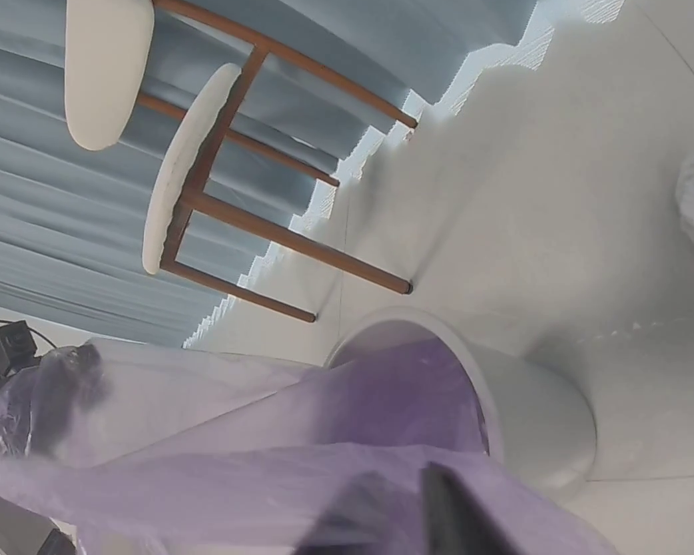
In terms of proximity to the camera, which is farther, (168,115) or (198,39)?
(168,115)

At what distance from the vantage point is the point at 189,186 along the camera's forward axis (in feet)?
1.514

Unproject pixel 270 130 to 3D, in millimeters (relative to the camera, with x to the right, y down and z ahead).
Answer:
(-215, -393, 905)

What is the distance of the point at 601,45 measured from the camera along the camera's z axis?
0.391 meters

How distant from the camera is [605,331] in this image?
1.022ft

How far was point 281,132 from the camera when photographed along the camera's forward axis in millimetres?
915

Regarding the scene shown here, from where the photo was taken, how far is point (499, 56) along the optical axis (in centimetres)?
59.1

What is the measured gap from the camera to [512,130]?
516 mm

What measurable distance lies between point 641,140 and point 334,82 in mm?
583

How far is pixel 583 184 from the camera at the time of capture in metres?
0.380

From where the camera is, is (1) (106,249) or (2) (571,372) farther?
(1) (106,249)

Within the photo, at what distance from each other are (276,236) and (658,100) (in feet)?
1.852

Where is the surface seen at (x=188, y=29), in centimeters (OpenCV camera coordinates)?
(-38.6, -56.9, 69.1)

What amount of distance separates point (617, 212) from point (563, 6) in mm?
469

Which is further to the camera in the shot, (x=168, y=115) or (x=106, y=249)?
(x=106, y=249)

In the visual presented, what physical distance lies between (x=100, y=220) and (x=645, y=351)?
5.552ft

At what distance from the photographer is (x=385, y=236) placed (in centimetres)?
75.5

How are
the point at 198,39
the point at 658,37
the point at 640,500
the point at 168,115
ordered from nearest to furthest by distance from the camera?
the point at 640,500 → the point at 658,37 → the point at 198,39 → the point at 168,115

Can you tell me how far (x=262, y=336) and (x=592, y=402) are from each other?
111.8cm

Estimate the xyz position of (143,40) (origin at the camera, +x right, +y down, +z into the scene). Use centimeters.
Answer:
(-42.2, -46.7, 58.1)

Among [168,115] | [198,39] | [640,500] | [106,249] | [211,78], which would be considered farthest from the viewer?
[106,249]

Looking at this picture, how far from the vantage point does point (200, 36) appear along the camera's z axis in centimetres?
70.6

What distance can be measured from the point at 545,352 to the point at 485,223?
0.757 ft
